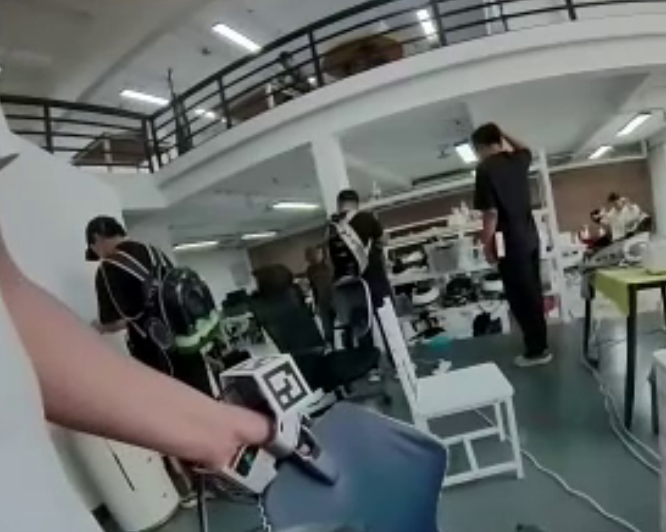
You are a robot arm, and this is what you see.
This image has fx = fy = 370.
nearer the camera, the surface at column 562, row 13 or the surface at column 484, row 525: the surface at column 484, row 525
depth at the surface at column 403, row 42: 3.92 metres
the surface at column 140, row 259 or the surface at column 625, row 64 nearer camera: the surface at column 140, row 259
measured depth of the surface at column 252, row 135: 4.12 metres
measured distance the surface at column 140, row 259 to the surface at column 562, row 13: 4.09 metres
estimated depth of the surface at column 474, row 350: 3.16 metres
